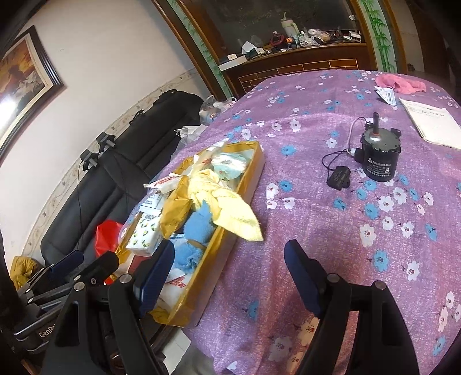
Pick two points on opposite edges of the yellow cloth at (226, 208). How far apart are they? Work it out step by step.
Real size ≈ 3.9 cm
Edge pixels: (213, 222), (239, 195)
Apparent size = √((239 - 213)² + (222 - 195)²) = 37 px
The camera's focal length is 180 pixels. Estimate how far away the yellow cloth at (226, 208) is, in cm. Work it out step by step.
Distance from the camera = focal length · real size / apparent size = 180 · 3.9 / 37 = 19.0 cm
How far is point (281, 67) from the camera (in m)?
1.020
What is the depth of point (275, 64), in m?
1.022
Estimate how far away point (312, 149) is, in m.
0.282
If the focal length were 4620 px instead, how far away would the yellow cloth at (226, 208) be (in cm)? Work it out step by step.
Distance from the camera = focal length · real size / apparent size = 4620 · 3.9 / 37 = 487.0 cm
